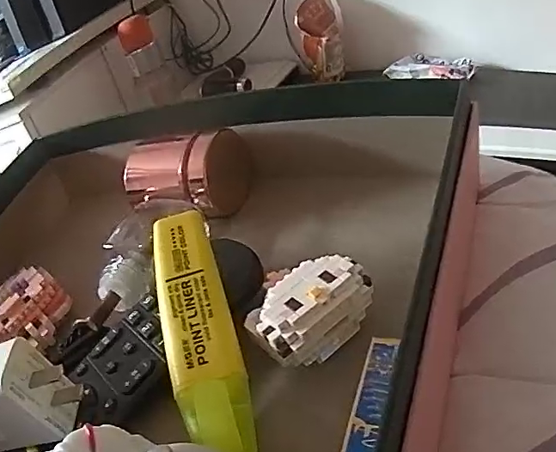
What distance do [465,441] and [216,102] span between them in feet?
0.67

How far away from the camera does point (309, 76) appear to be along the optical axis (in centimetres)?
121.5

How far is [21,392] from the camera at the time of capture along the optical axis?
0.528ft

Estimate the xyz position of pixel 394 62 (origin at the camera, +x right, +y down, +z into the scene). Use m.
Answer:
(0.245, -0.387, 1.174)

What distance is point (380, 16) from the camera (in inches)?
44.07

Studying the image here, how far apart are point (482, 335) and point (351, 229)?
0.09 meters

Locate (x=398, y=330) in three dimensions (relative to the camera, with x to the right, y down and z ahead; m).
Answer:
(0.044, 0.038, 0.186)

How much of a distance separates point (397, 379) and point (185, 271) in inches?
4.06

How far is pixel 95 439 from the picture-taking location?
0.13m

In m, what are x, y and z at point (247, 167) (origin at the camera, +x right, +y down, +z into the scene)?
(-0.017, -0.031, 0.282)

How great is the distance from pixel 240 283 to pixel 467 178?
0.10 metres

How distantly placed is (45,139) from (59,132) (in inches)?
0.53

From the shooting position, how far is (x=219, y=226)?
0.895 feet

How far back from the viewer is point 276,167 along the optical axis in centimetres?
28.1

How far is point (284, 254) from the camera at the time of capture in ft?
0.79

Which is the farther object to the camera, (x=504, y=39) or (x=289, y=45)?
(x=289, y=45)

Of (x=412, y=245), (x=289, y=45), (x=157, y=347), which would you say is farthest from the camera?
(x=289, y=45)

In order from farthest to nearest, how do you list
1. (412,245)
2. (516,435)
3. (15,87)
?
(15,87) → (412,245) → (516,435)

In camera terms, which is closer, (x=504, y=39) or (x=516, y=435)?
(x=516, y=435)

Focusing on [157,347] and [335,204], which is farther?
[335,204]

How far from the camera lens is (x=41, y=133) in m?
0.95

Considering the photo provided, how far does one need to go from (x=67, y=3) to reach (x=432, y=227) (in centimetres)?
112.4

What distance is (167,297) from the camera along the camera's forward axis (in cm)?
18.8
